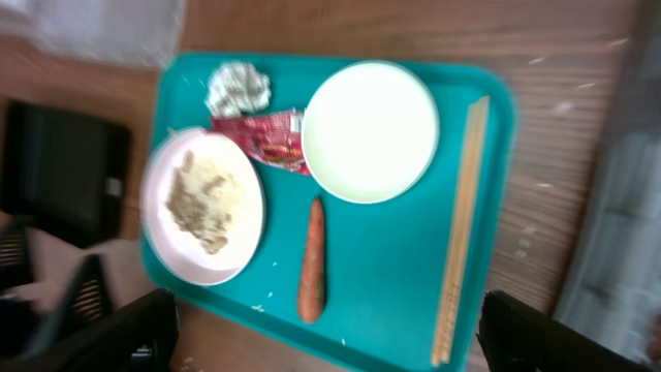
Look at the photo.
Is the claim 'the plate at column 205, row 269 is not on the left side of the photo' correct?
Answer: no
Would cropping away the right half of this picture keep the plate at column 205, row 269 in view?
Answer: yes
